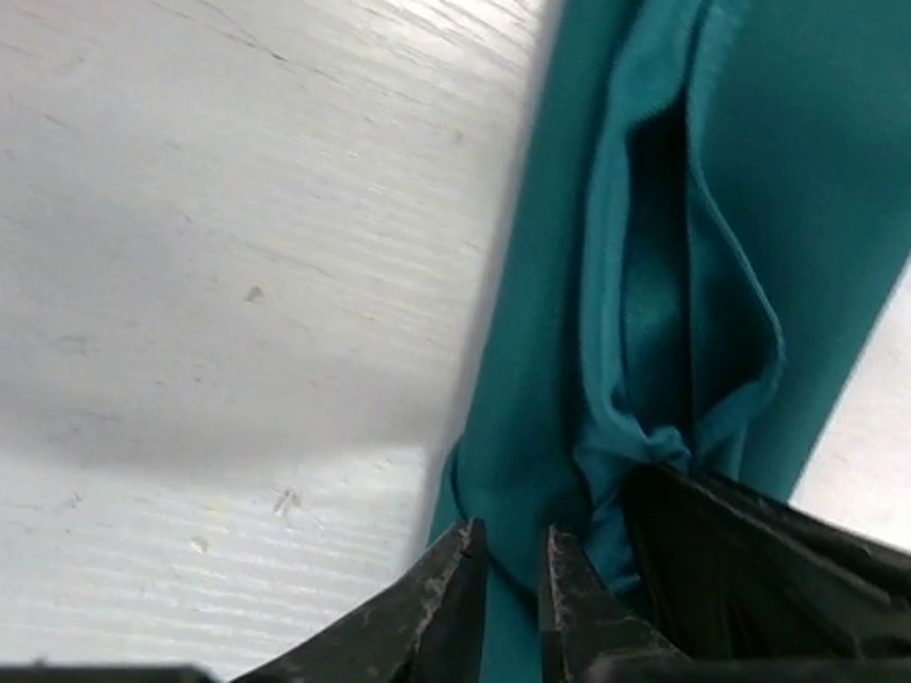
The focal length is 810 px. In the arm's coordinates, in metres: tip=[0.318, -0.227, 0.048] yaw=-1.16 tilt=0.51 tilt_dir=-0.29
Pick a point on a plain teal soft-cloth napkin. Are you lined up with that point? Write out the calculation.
Plain teal soft-cloth napkin: at (756, 117)
Spot straight below the gripper: (475, 482)
Error right in the image ~ 0.053 m
Error up in the image ~ 0.071 m
Image right, in the arm's axes = (cos(yaw), sin(yaw)) = (cos(-1.16), sin(-1.16)) = (0.399, -0.917)
Image up, in the arm's axes = (-sin(yaw), cos(yaw)) = (0.917, 0.399)
Move = error right * image right + error up * image up = 0.053 * (0.399, -0.917) + 0.071 * (0.917, 0.399) = (0.086, -0.020) m
Target = tip + move = (0.318, -0.227) + (0.086, -0.020) = (0.404, -0.247) m
Distance to move = sqrt(0.086**2 + (-0.020)**2) = 0.088 m
Lined up (within 0.02 m)? 0.088 >= 0.02, so no
